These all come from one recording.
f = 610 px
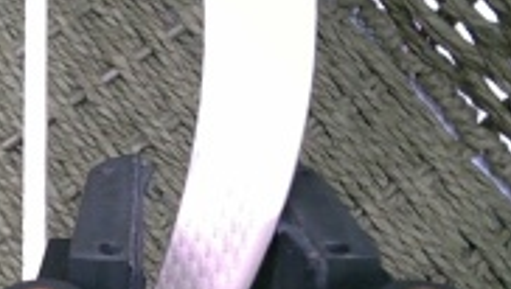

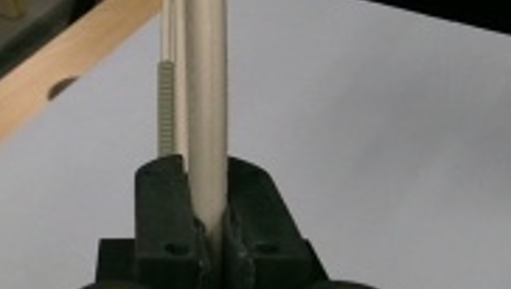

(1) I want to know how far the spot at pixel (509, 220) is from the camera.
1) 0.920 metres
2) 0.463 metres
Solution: 2) 0.463 metres
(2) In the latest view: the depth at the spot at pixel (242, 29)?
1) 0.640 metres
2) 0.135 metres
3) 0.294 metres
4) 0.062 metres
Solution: 1) 0.640 metres
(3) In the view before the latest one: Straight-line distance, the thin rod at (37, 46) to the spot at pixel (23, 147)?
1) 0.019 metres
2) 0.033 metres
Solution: 2) 0.033 metres
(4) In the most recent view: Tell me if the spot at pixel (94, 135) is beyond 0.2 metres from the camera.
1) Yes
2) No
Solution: 1) Yes
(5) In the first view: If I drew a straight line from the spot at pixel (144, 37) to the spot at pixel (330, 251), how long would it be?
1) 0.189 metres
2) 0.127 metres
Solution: 2) 0.127 metres
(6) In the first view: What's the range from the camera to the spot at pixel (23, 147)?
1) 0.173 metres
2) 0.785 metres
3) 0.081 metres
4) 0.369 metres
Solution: 1) 0.173 metres
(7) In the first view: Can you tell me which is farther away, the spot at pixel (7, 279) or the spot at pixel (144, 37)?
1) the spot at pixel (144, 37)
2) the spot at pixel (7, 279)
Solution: 1) the spot at pixel (144, 37)
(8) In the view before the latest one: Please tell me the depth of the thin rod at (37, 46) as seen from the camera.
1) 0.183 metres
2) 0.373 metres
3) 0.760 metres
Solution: 1) 0.183 metres
